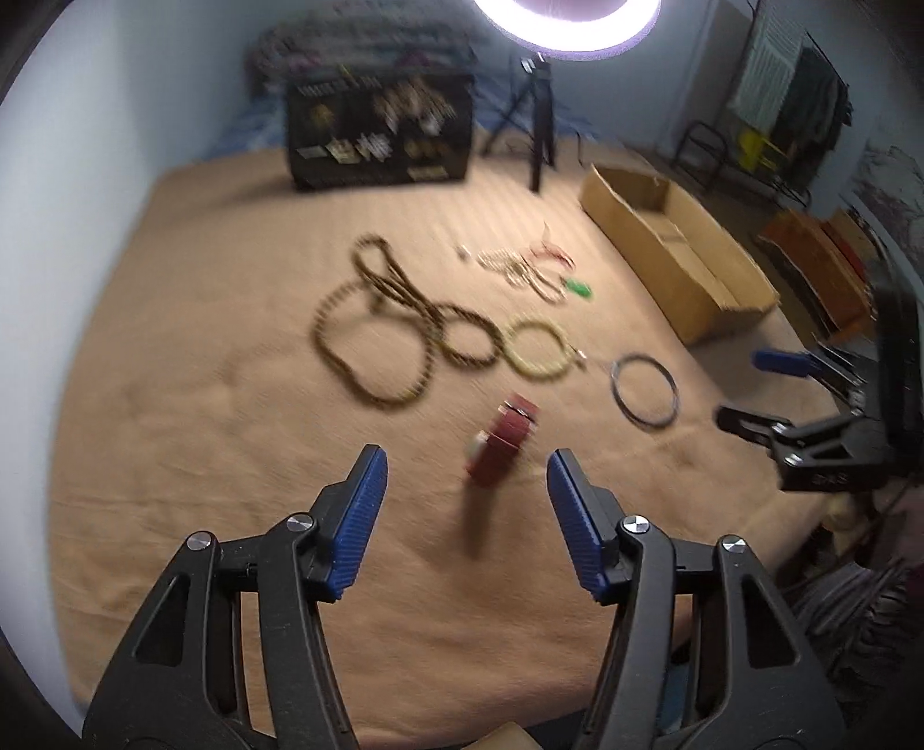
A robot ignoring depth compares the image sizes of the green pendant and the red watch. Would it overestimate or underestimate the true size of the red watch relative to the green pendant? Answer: overestimate
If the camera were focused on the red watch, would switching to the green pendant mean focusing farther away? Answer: yes
